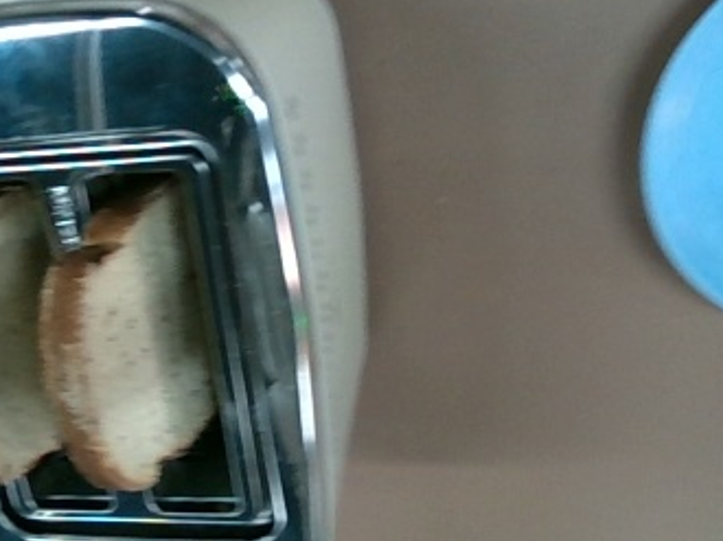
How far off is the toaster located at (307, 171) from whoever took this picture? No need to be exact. 297 millimetres
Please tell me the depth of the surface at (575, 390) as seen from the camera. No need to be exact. 495 millimetres
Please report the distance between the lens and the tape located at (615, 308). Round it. Not in view
